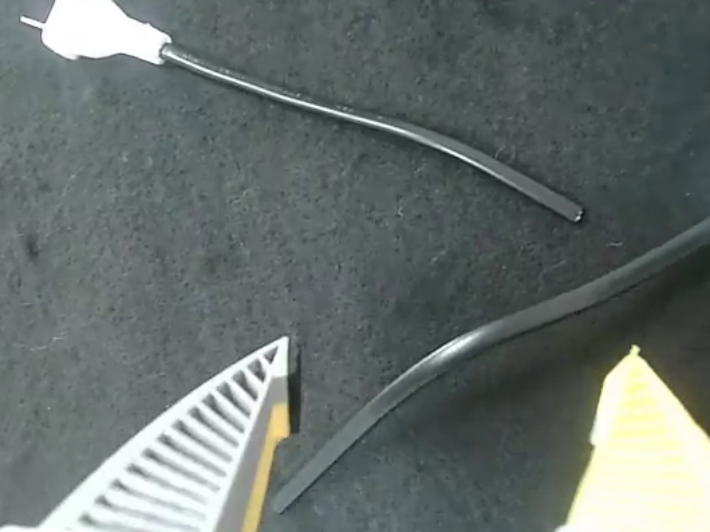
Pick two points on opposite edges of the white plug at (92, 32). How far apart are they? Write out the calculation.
Real size ≈ 2.1 cm
Opposite edges: (75, 58), (113, 2)
Apparent size = √((113 - 75)² + (58 - 2)²) = 68 px
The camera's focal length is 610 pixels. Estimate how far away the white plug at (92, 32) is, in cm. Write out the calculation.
Depth = focal length × real size / apparent size = 610 × 2.1 / 68 = 18.8 cm
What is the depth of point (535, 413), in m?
0.14
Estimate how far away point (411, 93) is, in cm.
16.4
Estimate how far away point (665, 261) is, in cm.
13.7
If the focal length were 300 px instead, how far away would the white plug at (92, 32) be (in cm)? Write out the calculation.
Depth = focal length × real size / apparent size = 300 × 2.1 / 68 = 9.3 cm
